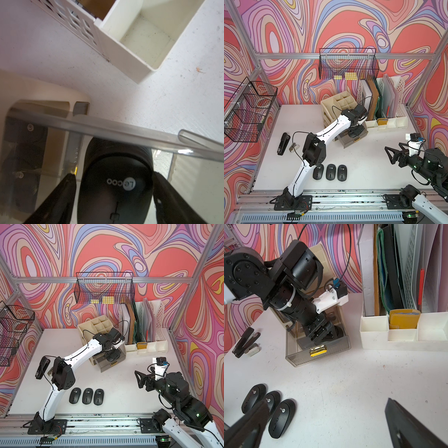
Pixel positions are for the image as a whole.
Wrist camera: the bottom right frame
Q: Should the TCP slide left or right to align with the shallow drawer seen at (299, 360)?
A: Left.
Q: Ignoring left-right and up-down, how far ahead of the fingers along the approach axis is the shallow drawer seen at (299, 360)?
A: 10.1 in.
